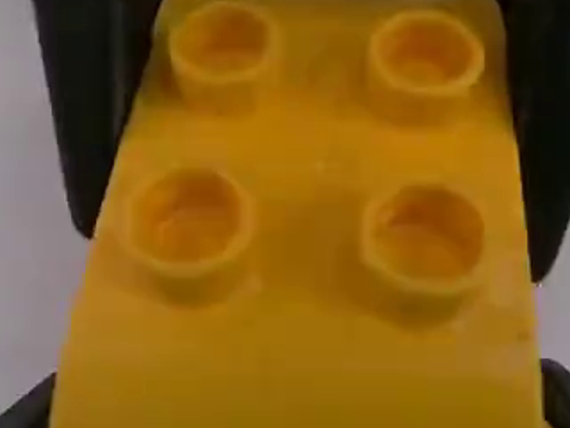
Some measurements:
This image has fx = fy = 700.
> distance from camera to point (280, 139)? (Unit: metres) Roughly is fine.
It's 0.06 metres away.
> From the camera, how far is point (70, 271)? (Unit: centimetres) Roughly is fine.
12 centimetres from the camera.
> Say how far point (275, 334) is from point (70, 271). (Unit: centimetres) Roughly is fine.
Roughly 7 centimetres.
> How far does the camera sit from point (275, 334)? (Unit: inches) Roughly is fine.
About 2 inches.
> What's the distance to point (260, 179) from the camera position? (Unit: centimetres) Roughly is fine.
It's about 6 centimetres away.
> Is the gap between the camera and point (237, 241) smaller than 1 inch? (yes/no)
no
